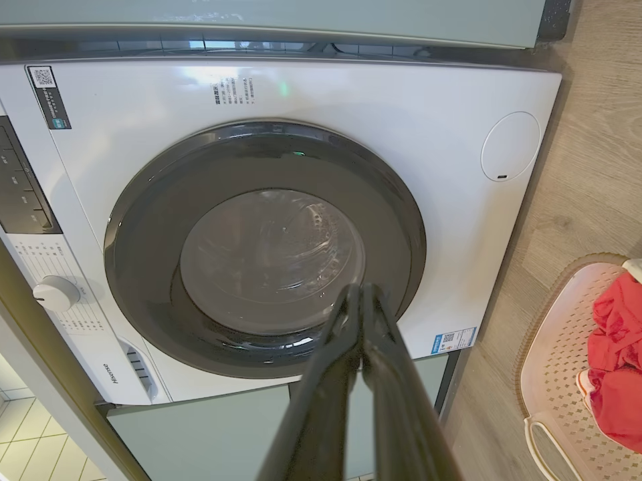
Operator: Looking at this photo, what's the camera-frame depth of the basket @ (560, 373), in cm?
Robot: 45 centimeters
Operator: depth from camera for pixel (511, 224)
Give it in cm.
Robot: 60 centimeters
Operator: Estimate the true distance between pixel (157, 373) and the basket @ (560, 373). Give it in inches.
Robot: 27 inches
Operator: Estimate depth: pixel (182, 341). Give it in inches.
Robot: 23 inches
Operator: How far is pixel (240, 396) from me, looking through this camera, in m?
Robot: 0.73 meters
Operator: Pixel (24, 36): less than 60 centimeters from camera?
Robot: yes
